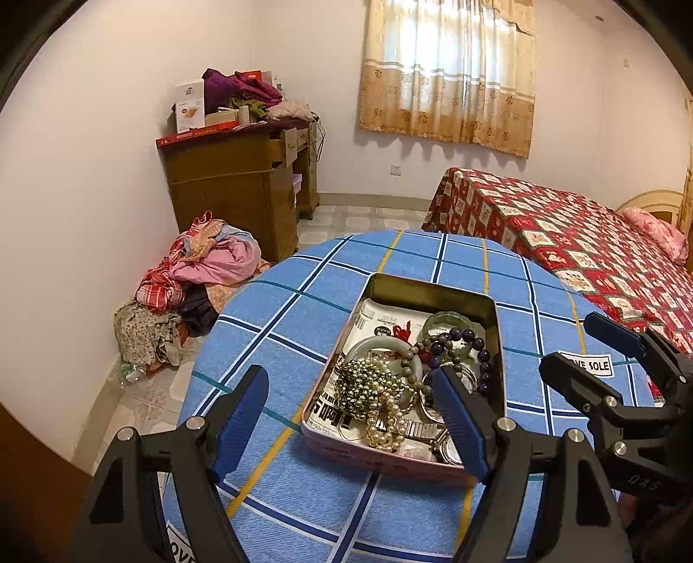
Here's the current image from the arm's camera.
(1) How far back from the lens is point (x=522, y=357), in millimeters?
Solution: About 258 mm.
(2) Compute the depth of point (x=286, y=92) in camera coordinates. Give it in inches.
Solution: That's 62.8 in.
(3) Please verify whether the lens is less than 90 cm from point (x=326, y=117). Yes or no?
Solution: No
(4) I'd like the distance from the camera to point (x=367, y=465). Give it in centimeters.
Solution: 16.5 cm or so.
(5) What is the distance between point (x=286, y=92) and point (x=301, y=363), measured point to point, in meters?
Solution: That's roughly 2.209 m.
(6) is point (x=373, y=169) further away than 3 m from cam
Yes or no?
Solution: No
